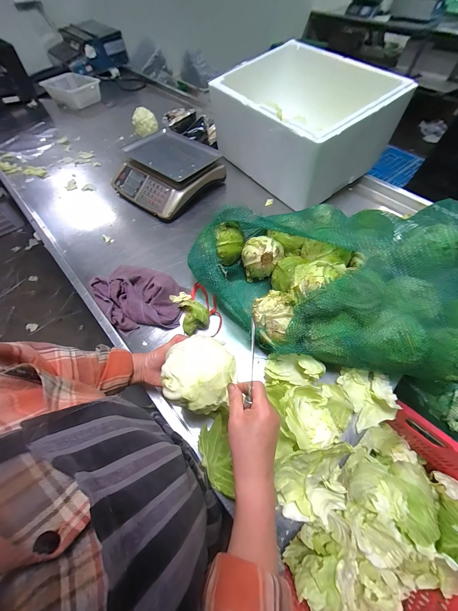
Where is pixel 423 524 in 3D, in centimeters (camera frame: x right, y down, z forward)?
(49.6, 55.7, 55.8)

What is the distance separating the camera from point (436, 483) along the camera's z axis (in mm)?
652

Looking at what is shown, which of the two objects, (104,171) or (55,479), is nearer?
(55,479)

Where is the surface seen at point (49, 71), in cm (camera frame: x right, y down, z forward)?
(-108.4, -141.5, 132.7)

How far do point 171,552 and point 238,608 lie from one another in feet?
0.301

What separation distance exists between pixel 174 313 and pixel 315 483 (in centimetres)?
47.0

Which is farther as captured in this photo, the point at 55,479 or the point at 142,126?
the point at 142,126

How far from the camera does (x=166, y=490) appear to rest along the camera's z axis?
0.231m

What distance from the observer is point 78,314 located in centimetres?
144.1

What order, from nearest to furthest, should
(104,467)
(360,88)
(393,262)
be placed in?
(104,467) < (393,262) < (360,88)

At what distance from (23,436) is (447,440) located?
958 millimetres

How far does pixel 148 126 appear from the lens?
105.1 centimetres

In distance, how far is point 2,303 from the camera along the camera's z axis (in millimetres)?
1486

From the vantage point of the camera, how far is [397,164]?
6.906 feet

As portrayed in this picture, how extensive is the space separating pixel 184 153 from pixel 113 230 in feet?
1.353

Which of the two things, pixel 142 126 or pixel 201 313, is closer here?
pixel 201 313

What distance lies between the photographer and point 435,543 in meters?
0.555

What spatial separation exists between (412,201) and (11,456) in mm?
1227

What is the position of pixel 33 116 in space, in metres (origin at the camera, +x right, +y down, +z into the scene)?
(-1.061, -1.023, 1.188)

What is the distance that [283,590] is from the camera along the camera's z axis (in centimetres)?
21.5

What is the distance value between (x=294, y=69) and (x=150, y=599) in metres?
1.417

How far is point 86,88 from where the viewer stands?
113.1 centimetres

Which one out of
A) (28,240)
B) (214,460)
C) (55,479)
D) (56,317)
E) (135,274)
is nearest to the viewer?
(55,479)
